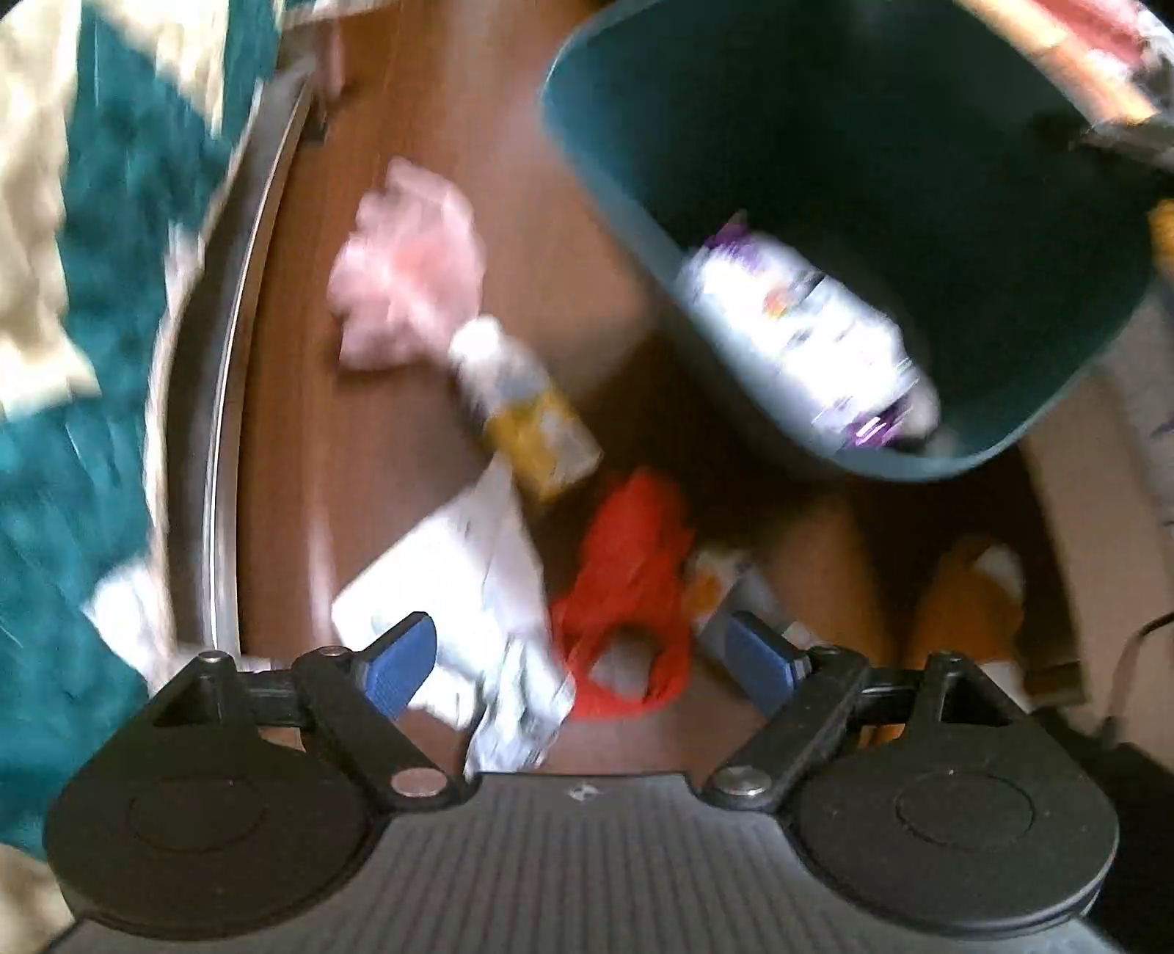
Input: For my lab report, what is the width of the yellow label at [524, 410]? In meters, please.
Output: roughly 0.051 meters
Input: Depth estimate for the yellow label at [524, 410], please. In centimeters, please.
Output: roughly 34.1 centimeters
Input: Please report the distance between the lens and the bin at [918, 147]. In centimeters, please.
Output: roughly 23.9 centimeters
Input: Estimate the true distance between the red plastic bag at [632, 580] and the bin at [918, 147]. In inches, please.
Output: roughly 12.5 inches
